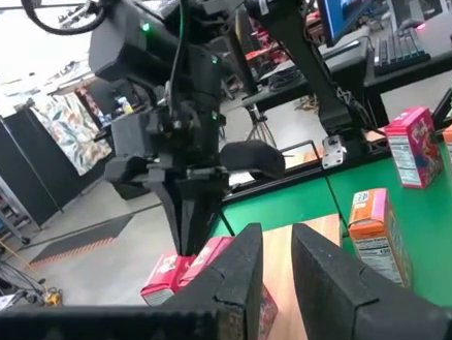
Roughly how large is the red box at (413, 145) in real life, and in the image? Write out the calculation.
True span ≈ 13.5 cm
Edge pixels: (405, 110), (423, 187)
Span in pixels = √((423 − 405)² + (187 − 110)²) = 79 px
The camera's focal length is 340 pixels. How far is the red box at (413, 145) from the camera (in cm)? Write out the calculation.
Distance = focal length × true span / span in pixels = 340 × 13.5 / 79 = 58.1 cm
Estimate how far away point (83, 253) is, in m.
3.601
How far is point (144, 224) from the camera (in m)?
3.517
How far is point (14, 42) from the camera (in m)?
4.966
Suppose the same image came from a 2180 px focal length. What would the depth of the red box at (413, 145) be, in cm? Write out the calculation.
Distance = focal length × true span / span in pixels = 2180 × 13.5 / 79 = 372.5 cm
